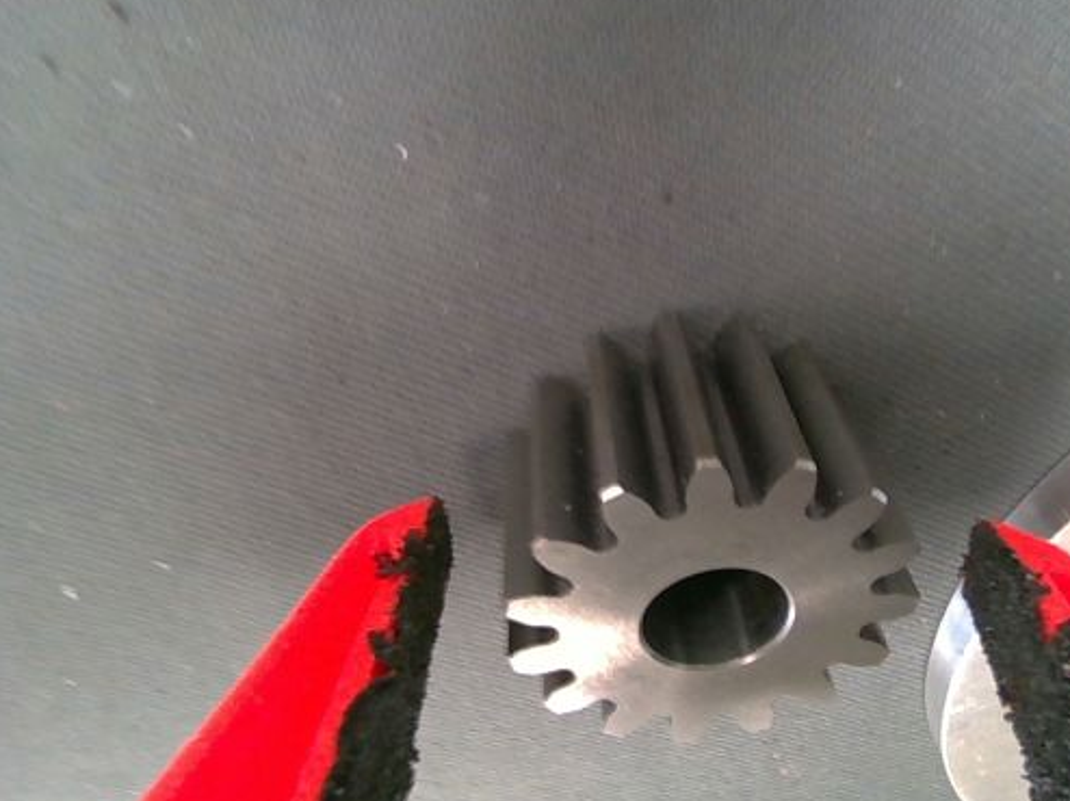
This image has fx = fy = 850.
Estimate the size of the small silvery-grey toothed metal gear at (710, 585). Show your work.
Actual span ≈ 4.7 cm
Edges: (696, 738), (735, 324)
Span in pixels = √((735 - 696)² + (738 - 324)²) = 416 px
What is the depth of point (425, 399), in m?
0.095
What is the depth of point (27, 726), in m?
0.119
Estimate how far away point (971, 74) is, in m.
0.082
